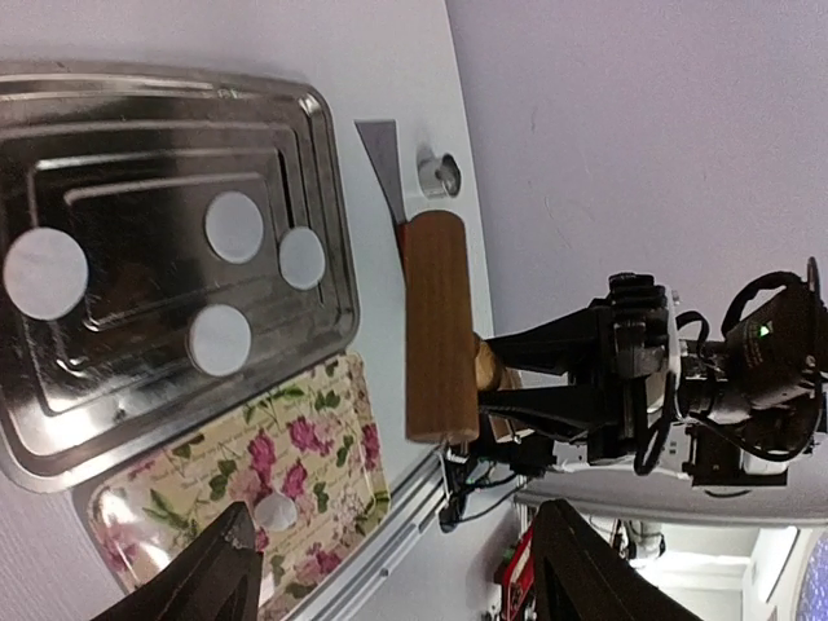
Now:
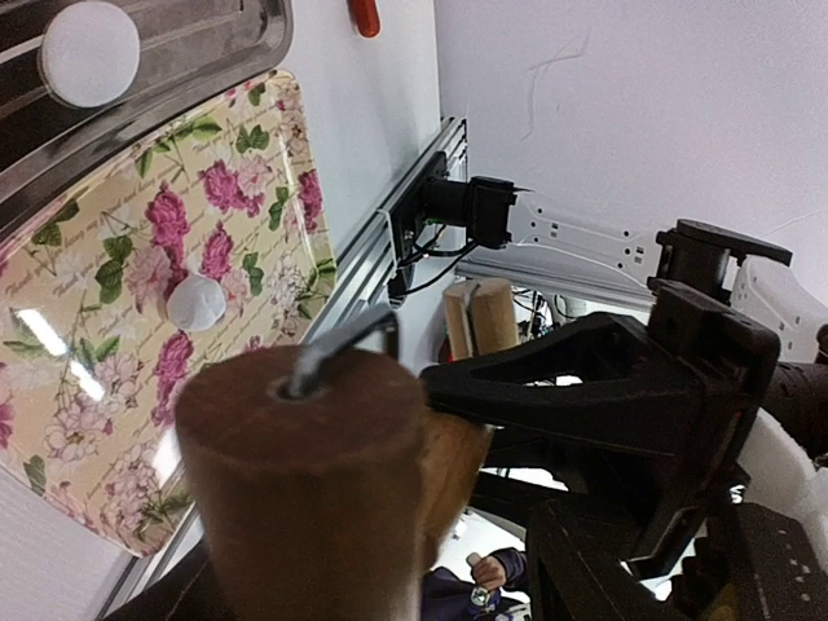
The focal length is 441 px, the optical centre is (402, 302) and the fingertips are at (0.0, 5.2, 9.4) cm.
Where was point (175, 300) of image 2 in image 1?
[260, 507]
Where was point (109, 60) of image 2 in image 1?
[231, 343]
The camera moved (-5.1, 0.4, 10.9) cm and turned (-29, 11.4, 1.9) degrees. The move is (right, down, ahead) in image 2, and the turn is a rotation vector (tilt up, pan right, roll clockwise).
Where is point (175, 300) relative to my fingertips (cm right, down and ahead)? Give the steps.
Same point in image 1: (260, 507)
Lens distortion: too large to triangulate
Depth by eye ≈ 23.3 cm
Right of the camera ≈ -13.2 cm
Down from the camera ≈ -0.1 cm
Offset = (right, down, depth) - fingertips = (-13.2, -0.1, 23.3) - (0.0, 5.2, 9.4) = (-13.2, -5.3, 13.9) cm
Is that point where the fingertips would close? no
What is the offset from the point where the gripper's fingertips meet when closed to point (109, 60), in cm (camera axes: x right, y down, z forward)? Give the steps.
Same point in image 1: (231, 343)
Lens distortion: too large to triangulate
Depth by eye ≈ 15.9 cm
Right of the camera ≈ -14.3 cm
Down from the camera ≈ -11.8 cm
Offset = (right, down, depth) - fingertips = (-14.3, -11.8, 15.9) - (0.0, 5.2, 9.4) = (-14.3, -17.0, 6.5) cm
Is that point where the fingertips would close? no
